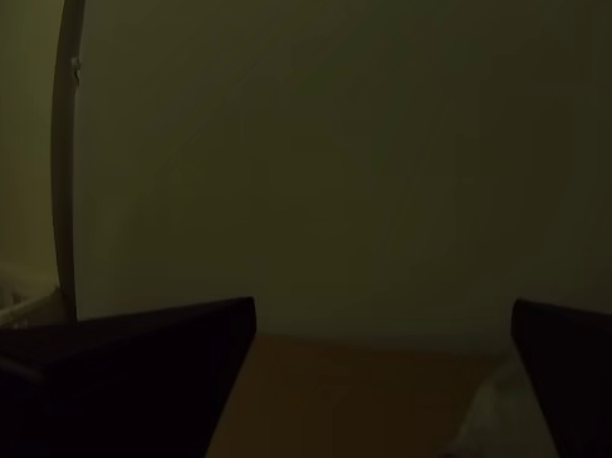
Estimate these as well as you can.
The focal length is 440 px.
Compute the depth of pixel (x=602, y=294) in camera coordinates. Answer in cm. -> 50.7 cm
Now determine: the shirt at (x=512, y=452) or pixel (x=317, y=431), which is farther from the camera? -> pixel (x=317, y=431)
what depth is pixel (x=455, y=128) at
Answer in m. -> 0.509 m
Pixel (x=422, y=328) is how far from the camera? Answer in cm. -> 58.4 cm
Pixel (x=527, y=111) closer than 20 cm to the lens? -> no
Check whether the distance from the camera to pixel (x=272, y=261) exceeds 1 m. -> no
